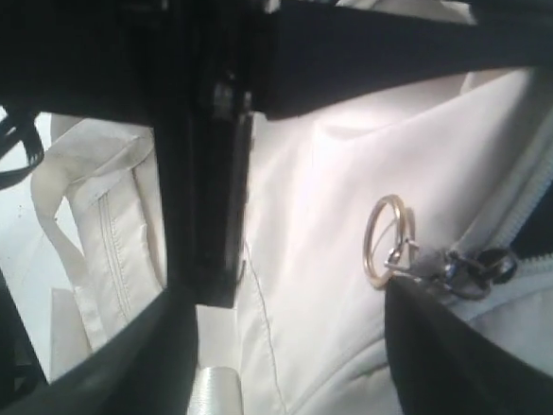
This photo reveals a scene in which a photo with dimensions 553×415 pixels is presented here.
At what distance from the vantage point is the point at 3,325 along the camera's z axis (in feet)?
1.699

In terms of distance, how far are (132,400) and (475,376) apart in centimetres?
5.2

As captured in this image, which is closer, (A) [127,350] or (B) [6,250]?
(A) [127,350]

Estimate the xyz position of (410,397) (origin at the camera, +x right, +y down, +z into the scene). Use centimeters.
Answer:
(2.4, 3.3, 8.4)

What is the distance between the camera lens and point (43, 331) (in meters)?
0.455

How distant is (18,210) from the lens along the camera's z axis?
52.3 cm

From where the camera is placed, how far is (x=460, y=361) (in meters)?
0.078

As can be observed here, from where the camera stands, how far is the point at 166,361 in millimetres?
82

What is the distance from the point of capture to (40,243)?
1.626ft

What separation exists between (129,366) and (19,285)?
0.474m

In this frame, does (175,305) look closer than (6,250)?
Yes

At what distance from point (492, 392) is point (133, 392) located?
5.5cm

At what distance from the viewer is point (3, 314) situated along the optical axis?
0.516 metres

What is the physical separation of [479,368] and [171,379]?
0.051 meters

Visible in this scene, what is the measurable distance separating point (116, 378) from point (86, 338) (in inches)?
14.27

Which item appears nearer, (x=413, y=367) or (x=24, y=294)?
(x=413, y=367)

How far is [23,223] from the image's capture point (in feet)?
1.687

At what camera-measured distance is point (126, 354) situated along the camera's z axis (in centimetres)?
8.5

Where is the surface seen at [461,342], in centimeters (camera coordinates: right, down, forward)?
(3.3, 2.4, 8.4)

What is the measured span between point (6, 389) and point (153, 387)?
20.43 inches

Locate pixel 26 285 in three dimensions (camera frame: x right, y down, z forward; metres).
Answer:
(-0.253, 0.079, 0.483)
